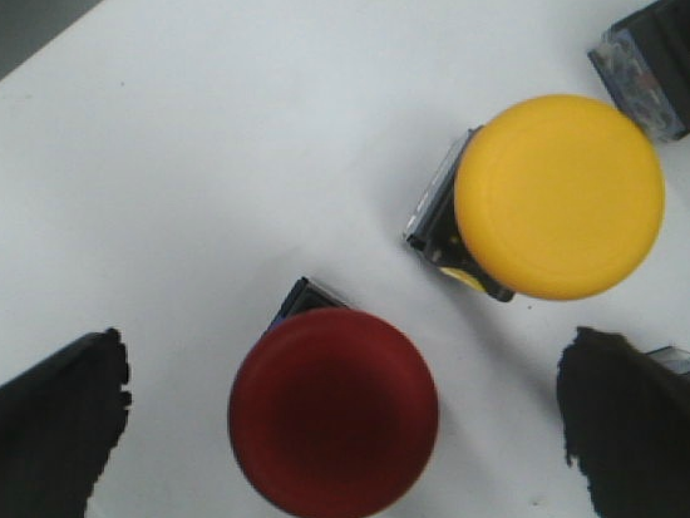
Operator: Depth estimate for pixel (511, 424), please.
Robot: 0.188 m.
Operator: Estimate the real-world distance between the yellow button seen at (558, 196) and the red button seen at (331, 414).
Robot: 0.057 m.
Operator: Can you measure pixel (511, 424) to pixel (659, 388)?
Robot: 0.106 m.
